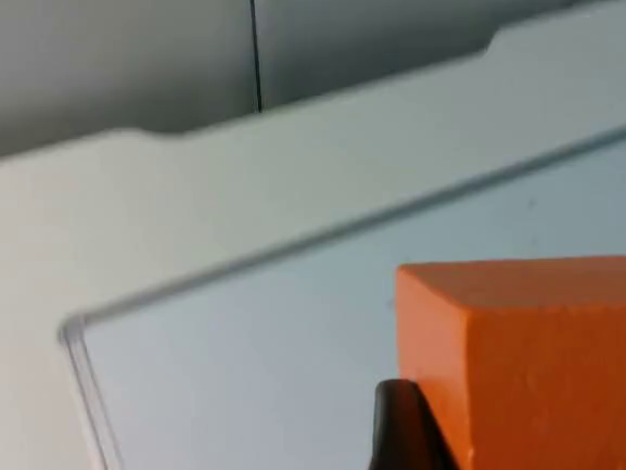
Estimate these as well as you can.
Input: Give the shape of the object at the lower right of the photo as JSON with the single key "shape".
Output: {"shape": "block"}
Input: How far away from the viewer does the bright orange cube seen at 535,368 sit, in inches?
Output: 3.5 inches.
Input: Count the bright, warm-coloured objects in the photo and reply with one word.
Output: One
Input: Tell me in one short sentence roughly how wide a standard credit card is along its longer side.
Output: A standard credit card is about 8.6 centimetres along its longer side.
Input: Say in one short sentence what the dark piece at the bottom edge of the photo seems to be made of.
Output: It seems to be made of black plastic or rubber.
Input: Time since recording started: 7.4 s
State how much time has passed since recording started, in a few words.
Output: 7.4 seconds
